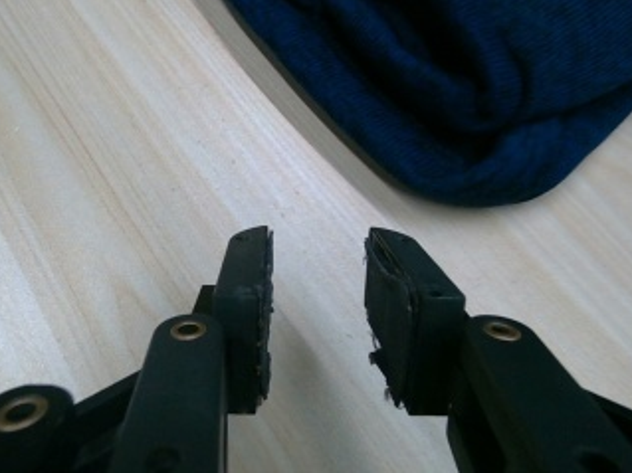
(1) Which of the garment near (496, 88) and the spot at pixel (238, 398) is at the front, depth-wise?
Solution: The spot at pixel (238, 398).
(2) i need the depth for the spot at pixel (355, 325)
Solution: 139 millimeters.
(3) How much distance separates the camera from the spot at pixel (399, 444)?
Solution: 127 millimeters.
